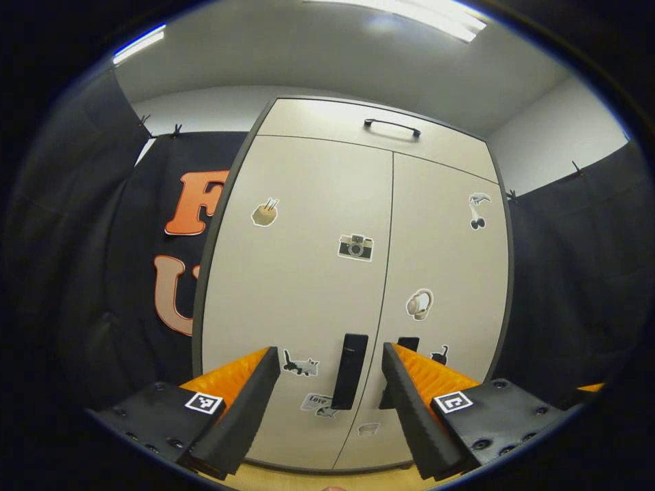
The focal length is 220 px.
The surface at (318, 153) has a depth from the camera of 33.0 centimetres.
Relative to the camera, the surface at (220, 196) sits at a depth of 31.4 centimetres.
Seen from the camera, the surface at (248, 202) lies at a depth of 31.1 centimetres.
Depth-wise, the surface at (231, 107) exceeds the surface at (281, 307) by 74.7 centimetres.
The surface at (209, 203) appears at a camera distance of 70.3 centimetres.
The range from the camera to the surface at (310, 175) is 32.0 centimetres.
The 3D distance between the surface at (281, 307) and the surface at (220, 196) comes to 21.9 centimetres.
